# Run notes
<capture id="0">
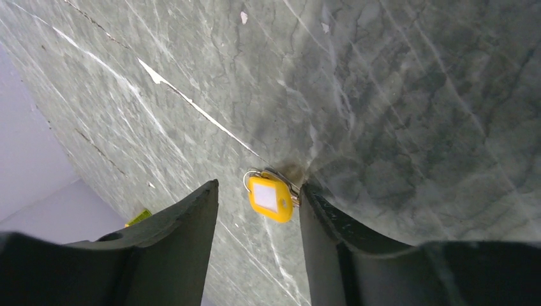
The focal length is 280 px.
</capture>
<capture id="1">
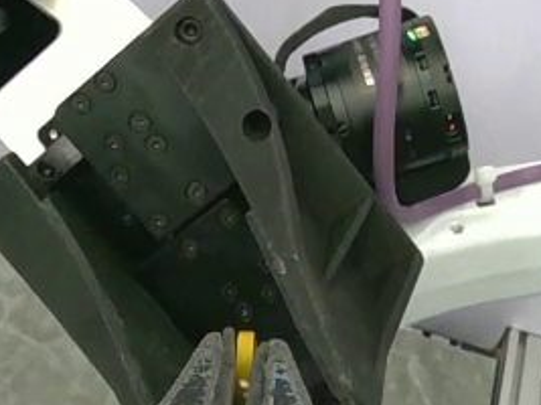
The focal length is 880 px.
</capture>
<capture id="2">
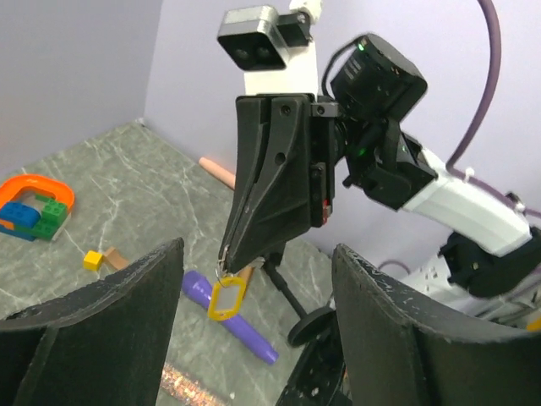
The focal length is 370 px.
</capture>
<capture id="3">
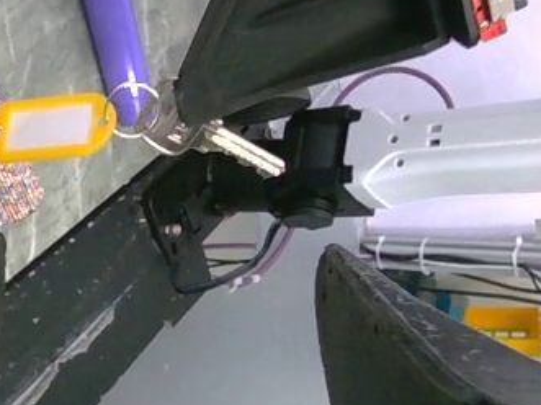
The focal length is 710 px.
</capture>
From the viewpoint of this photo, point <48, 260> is 459 millimetres away.
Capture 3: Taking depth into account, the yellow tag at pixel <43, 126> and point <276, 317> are 542 millimetres apart.
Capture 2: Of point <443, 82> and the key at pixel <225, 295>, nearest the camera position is the key at pixel <225, 295>.
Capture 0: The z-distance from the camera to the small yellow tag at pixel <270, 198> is 152 millimetres.
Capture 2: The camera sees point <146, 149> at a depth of 959 millimetres.
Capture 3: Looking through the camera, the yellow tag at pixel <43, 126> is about 214 millimetres away.
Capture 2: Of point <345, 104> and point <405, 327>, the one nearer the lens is point <405, 327>.
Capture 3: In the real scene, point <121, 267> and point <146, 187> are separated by 66 millimetres, point to point.
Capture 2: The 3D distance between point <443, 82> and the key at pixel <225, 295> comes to 624 millimetres.
